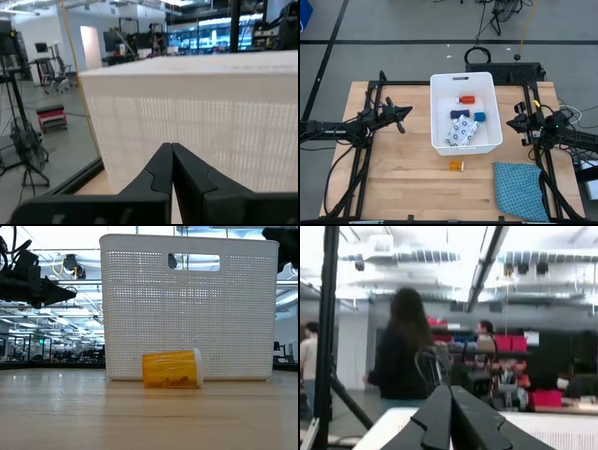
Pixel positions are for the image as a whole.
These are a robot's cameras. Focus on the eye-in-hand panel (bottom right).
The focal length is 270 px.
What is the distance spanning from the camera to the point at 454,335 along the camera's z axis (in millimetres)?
3712

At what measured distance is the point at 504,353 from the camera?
7.248 ft

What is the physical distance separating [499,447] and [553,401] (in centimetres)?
232.1

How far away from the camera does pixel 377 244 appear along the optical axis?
3.649 metres

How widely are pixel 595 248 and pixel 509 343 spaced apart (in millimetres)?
2358

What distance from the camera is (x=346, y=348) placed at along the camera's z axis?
4798 millimetres

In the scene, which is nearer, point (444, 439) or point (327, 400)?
point (444, 439)

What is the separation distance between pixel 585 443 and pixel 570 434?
0.075 feet

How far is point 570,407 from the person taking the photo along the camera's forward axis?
2.168 metres

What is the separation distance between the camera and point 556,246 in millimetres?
3687

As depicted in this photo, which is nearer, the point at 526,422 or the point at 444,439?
the point at 444,439

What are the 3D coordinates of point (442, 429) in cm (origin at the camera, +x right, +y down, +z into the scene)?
(-0.2, 2.3, 6.8)

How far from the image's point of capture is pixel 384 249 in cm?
365.2

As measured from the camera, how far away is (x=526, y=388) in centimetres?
222.3

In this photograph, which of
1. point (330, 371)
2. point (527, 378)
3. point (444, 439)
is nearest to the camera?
point (444, 439)

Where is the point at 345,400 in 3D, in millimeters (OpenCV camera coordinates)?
(-294, 176, 733)

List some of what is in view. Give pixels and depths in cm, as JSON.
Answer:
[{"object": "basket", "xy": [562, 432], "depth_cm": 39.5}]

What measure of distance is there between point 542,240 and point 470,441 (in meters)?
3.992
